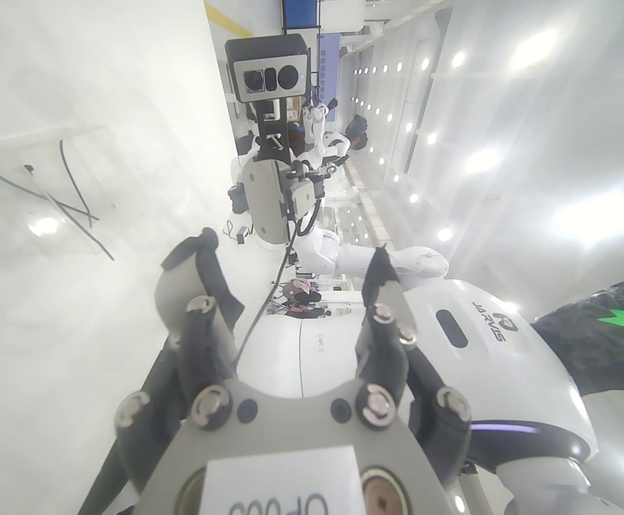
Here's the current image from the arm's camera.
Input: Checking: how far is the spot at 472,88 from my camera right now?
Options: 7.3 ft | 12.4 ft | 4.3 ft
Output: 12.4 ft
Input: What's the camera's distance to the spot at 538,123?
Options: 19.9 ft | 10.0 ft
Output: 10.0 ft
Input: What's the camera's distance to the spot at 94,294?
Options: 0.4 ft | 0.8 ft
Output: 0.8 ft
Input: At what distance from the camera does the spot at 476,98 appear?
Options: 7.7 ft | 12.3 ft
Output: 12.3 ft
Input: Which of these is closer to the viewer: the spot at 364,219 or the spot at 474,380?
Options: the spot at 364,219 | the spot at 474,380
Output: the spot at 474,380
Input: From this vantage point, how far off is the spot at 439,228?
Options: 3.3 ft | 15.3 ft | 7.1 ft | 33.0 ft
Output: 15.3 ft
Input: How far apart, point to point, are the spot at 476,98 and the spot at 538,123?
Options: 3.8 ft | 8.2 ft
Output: 3.8 ft
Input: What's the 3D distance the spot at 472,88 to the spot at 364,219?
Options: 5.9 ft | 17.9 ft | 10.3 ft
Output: 10.3 ft
